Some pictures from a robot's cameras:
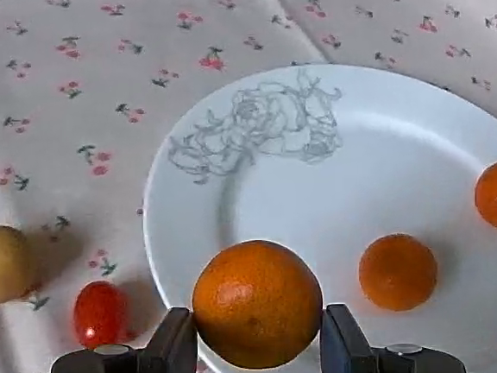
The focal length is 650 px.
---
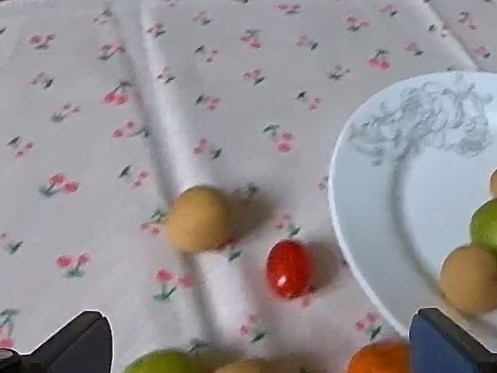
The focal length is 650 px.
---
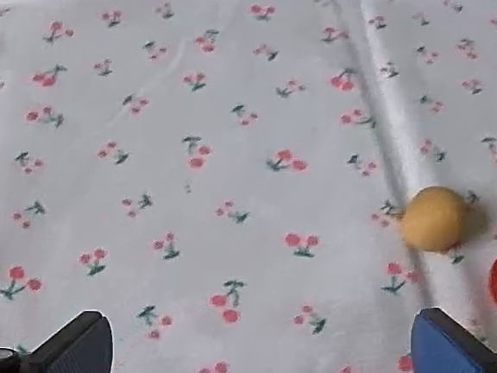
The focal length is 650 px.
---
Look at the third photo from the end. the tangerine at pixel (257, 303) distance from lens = 0.14 meters
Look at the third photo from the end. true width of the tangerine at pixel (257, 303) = 0.03 meters
